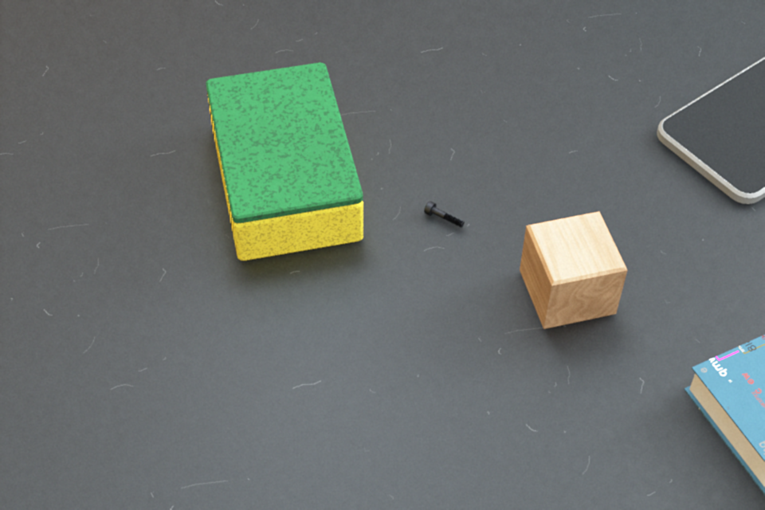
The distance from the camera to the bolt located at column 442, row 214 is 681 millimetres.
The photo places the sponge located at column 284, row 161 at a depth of 661 millimetres.
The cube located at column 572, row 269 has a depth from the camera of 614 millimetres.
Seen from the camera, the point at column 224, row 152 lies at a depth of 665 millimetres.
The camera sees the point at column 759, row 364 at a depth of 603 millimetres.
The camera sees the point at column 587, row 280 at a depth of 614 millimetres.
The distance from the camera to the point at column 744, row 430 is 580 millimetres.
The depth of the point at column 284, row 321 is 642 millimetres.
